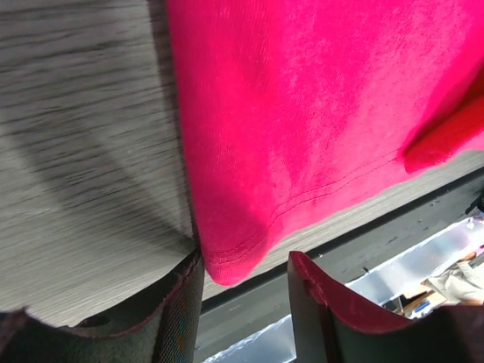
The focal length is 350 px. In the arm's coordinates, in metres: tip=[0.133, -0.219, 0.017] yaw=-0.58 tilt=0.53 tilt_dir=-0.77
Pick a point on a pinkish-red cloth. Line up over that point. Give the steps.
Pinkish-red cloth: pixel (317, 104)
Where the gripper would land: (247, 254)
Offset right in the picture: about 0.027 m
Offset up in the picture: about 0.067 m
Picture right, in the arm's axes = (cos(yaw), sin(yaw)) = (cos(-0.58), sin(-0.58)) = (0.836, -0.548)
Picture up, in the arm's axes = (-sin(yaw), cos(yaw)) = (0.548, 0.836)
Move = offset right * picture right + offset up * picture up = 0.027 * (0.836, -0.548) + 0.067 * (0.548, 0.836) = (0.059, 0.041) m
Target = tip + move = (0.133, -0.219) + (0.059, 0.041) = (0.192, -0.178) m
Length of the move = sqrt(0.059^2 + 0.041^2) = 0.072 m
Lined up to begin with (within 0.02 m)? 0.072 >= 0.02, so no
